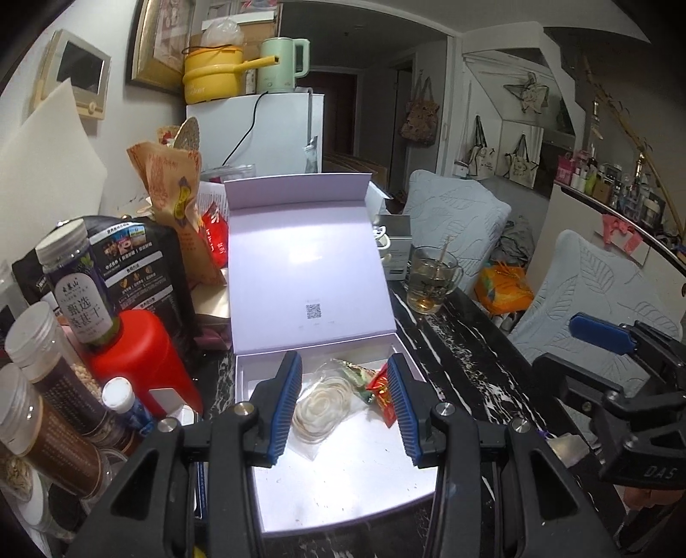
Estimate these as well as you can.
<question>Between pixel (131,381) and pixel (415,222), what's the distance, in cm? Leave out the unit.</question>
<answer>89.0</answer>
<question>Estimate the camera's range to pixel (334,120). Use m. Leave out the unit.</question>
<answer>3.191</answer>
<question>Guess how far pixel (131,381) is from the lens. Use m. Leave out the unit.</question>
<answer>0.170</answer>
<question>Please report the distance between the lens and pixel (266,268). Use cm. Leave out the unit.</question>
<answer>35.3</answer>
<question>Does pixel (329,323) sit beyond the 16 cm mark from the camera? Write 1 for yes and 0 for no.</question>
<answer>1</answer>
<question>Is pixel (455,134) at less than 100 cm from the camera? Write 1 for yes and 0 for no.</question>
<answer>0</answer>
